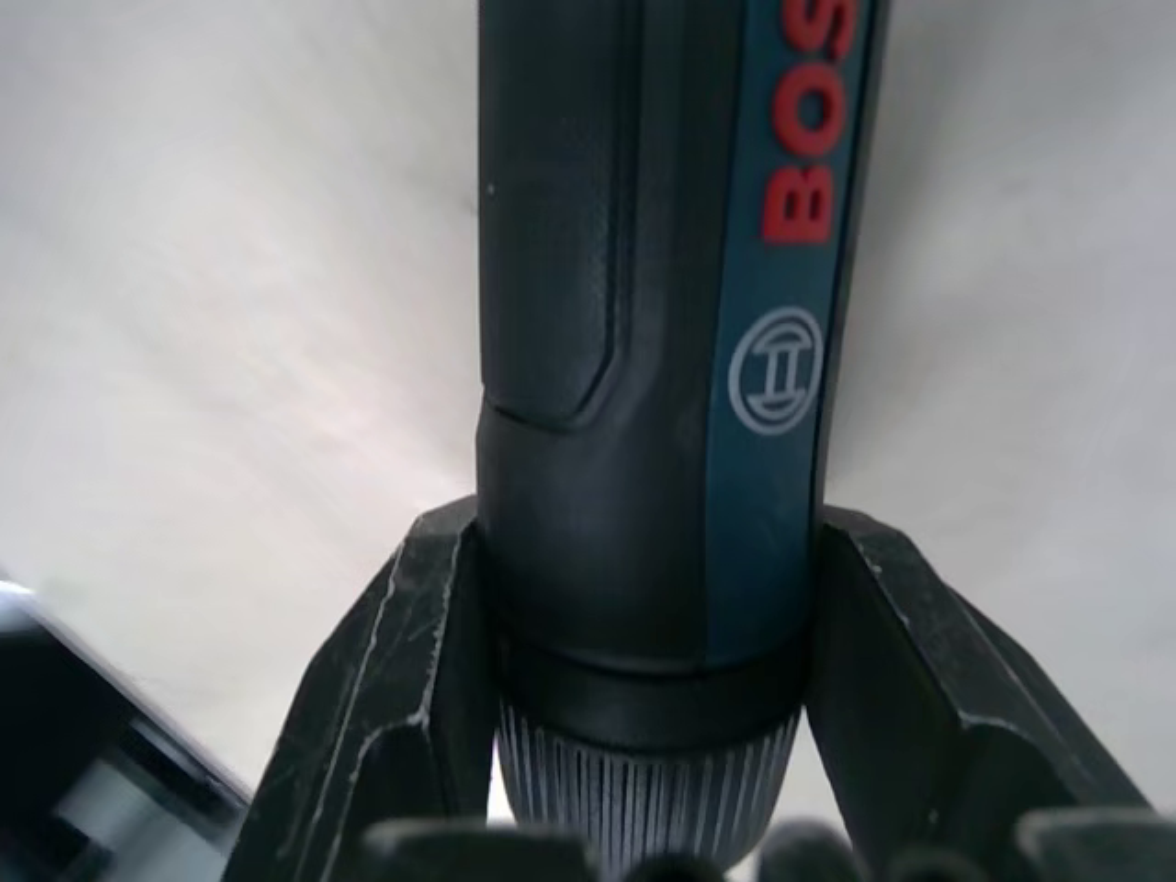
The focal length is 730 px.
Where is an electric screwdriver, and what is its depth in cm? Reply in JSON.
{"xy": [671, 146], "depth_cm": 5.5}
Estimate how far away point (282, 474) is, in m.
0.10
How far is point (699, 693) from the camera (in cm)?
7.0
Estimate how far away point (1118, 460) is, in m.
0.09
